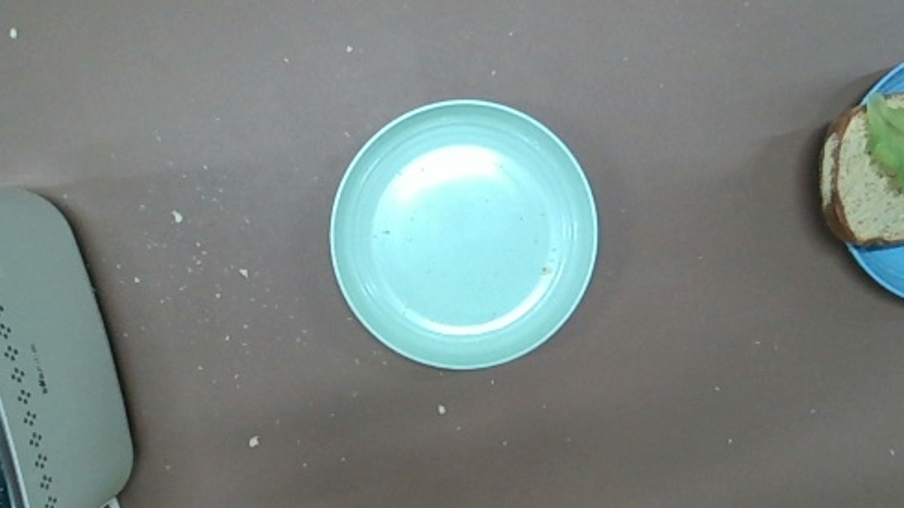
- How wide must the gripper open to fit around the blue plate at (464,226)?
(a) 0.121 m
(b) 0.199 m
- (b) 0.199 m
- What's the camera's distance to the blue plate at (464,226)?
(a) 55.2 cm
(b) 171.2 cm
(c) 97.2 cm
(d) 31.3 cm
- (a) 55.2 cm
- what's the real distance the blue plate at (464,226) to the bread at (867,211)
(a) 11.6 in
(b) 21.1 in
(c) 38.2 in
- (a) 11.6 in
